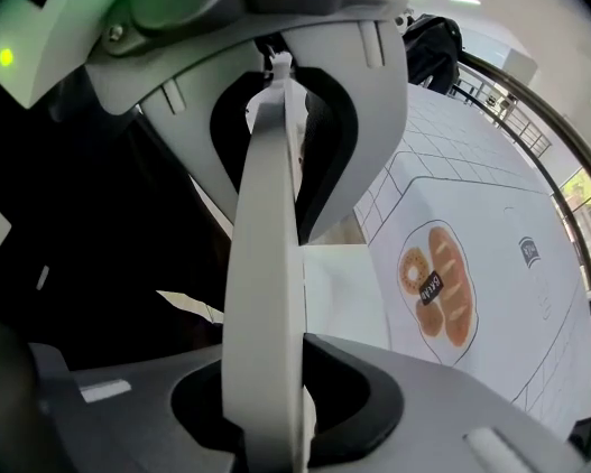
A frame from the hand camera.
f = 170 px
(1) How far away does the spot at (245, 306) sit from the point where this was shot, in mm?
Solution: Roughly 51 millimetres.
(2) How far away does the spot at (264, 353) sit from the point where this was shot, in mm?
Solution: Roughly 43 millimetres.
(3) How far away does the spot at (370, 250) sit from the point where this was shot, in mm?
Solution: Roughly 330 millimetres.
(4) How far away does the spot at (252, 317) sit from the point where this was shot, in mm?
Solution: Roughly 49 millimetres.
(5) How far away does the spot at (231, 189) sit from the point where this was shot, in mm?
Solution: Roughly 75 millimetres.
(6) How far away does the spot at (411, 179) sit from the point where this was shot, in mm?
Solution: Roughly 188 millimetres.
